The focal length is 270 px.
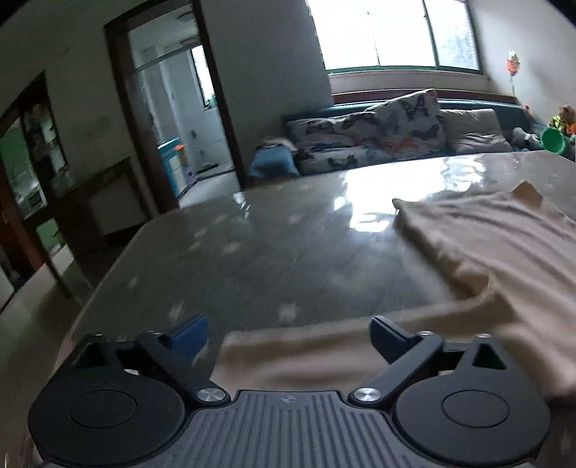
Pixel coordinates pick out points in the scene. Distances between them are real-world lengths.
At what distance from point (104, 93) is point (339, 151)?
191.3cm

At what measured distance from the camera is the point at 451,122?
152.3cm

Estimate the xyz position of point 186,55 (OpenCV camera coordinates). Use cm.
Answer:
(-149.6, -286.5, 285.3)

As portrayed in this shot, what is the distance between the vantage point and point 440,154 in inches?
59.50

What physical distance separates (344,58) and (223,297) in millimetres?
2717

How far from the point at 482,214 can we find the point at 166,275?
1.441ft

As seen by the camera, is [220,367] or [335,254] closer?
[220,367]

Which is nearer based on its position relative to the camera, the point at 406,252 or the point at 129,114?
the point at 406,252

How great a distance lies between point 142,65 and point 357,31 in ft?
9.35

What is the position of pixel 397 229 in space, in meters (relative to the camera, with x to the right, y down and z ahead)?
(0.133, -0.031, 0.311)

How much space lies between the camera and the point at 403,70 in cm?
196.8

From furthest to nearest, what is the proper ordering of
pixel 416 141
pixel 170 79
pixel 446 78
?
1. pixel 170 79
2. pixel 446 78
3. pixel 416 141

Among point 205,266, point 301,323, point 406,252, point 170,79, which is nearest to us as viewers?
point 301,323

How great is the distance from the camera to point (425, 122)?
5.026 ft

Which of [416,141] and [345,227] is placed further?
[416,141]

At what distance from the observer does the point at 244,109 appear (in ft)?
5.61

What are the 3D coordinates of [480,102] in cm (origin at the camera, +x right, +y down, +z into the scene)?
(158.2, -126.3, 153.7)

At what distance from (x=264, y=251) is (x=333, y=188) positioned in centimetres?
19.9

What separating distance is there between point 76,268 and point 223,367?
2.68 m

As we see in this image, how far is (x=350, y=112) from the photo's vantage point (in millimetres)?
1658

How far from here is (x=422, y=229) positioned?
286 mm

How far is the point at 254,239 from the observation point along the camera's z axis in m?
0.36

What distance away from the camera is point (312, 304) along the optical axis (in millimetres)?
237
